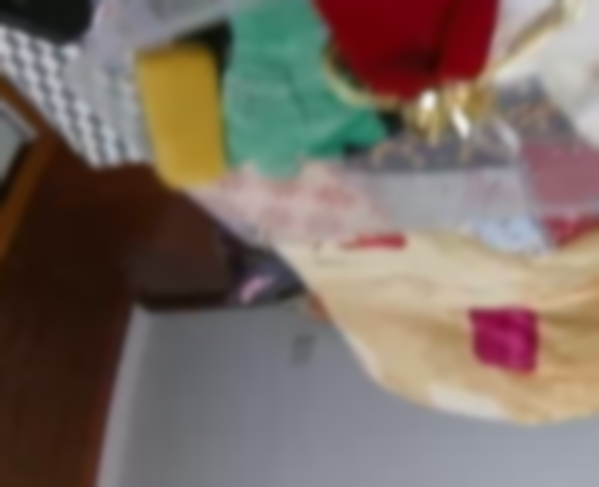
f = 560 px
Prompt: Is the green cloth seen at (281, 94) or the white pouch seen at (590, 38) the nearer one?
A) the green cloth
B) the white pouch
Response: B

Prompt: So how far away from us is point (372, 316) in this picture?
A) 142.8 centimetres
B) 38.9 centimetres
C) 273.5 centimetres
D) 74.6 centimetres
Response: D

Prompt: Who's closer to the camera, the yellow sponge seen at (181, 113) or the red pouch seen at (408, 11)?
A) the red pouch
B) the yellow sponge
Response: A

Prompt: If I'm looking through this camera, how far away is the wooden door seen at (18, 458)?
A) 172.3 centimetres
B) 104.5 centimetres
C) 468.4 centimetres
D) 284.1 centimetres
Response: A

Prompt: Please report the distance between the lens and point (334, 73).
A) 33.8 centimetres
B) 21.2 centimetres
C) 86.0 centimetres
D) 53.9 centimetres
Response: B

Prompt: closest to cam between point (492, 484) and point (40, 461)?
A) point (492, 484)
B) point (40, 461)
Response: A

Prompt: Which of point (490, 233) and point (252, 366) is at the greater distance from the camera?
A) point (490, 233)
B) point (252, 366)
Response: B

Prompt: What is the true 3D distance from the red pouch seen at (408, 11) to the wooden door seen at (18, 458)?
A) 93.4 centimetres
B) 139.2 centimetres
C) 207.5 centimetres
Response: C

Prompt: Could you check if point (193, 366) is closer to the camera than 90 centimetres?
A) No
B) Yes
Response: A

